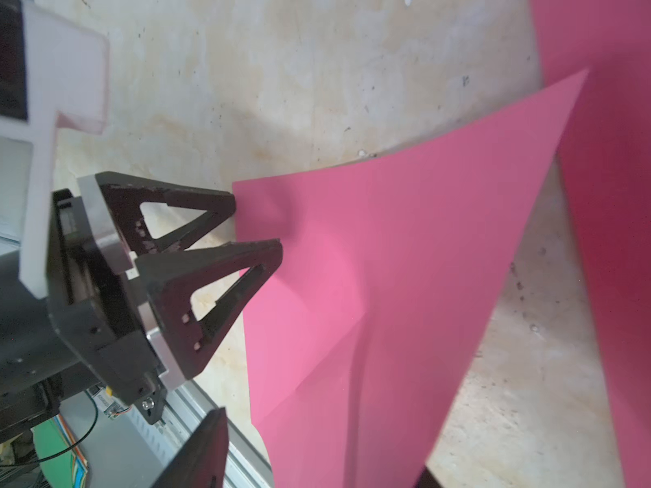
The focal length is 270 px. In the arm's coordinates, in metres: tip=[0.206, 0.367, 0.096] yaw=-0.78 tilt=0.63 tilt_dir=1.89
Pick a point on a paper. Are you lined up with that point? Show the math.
Paper: pixel (398, 231)
Where the gripper would land, going straight down: (373, 326)
Gap right in the image: about 0.010 m
Gap up in the image: about 0.054 m
Image right, in the arm's axes = (cos(yaw), sin(yaw)) = (cos(-0.78), sin(-0.78)) = (0.711, -0.703)
Image up, in the arm's axes = (-sin(yaw), cos(yaw)) = (0.703, 0.711)
Move = gap right * image right + gap up * image up = 0.010 * (0.711, -0.703) + 0.054 * (0.703, 0.711) = (0.045, 0.031) m
Goal = tip + move = (0.206, 0.367) + (0.045, 0.031) = (0.251, 0.398) m
Length of the move = sqrt(0.045^2 + 0.031^2) = 0.055 m
Lined up (within 0.02 m)? 0.055 >= 0.02, so no
